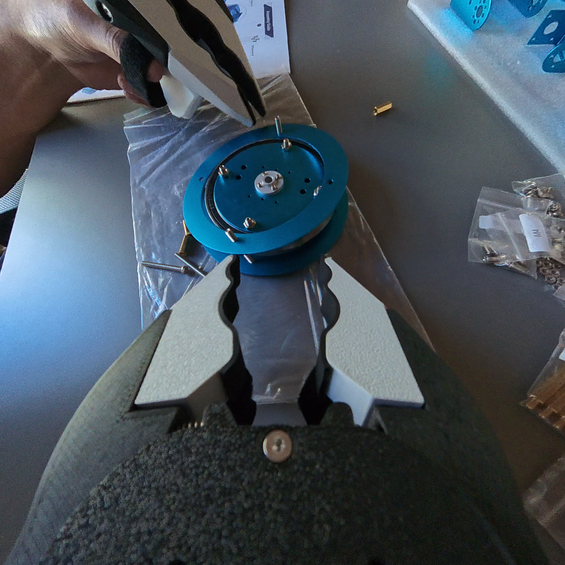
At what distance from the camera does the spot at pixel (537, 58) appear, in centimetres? 21.8 cm
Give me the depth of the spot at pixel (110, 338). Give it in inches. 6.4 in
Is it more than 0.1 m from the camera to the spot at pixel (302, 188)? yes
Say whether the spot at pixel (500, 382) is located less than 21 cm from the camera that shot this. yes
